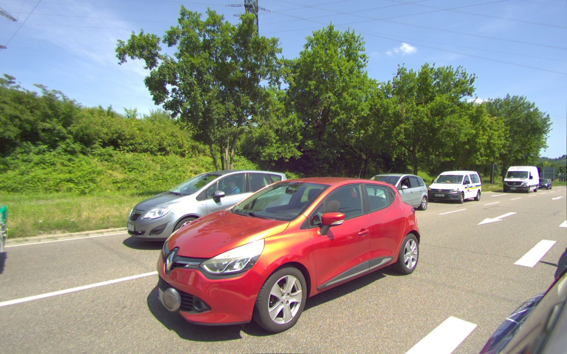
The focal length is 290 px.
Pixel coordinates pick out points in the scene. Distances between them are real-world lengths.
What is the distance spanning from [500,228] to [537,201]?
477 inches

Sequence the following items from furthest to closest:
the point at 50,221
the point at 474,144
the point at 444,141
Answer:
the point at 474,144 > the point at 444,141 > the point at 50,221

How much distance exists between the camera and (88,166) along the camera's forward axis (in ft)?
51.3

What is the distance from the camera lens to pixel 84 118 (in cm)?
1764

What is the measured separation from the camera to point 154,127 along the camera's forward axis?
2280 centimetres

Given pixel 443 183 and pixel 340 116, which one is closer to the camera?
pixel 443 183

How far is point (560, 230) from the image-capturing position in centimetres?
806

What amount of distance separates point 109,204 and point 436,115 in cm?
2194

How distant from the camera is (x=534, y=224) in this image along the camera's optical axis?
9035 millimetres

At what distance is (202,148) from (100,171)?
8.86 m

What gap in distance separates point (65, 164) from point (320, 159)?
19445mm

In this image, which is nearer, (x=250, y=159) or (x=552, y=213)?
(x=552, y=213)

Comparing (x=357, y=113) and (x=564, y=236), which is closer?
(x=564, y=236)

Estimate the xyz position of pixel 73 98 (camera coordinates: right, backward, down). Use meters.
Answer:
(-12.28, -17.44, -4.30)

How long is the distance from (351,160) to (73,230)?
34554 mm

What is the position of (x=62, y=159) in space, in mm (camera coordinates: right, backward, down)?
(-11922, -16096, -732)

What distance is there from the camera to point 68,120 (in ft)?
55.2

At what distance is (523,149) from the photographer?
173ft

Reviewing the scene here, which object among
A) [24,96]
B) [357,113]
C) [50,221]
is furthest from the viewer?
[357,113]

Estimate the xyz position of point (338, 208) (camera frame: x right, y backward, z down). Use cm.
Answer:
(83, -411, 47)

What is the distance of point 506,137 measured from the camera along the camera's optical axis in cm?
3816

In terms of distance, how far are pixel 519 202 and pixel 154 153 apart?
23.3m

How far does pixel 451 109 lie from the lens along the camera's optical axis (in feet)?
77.0
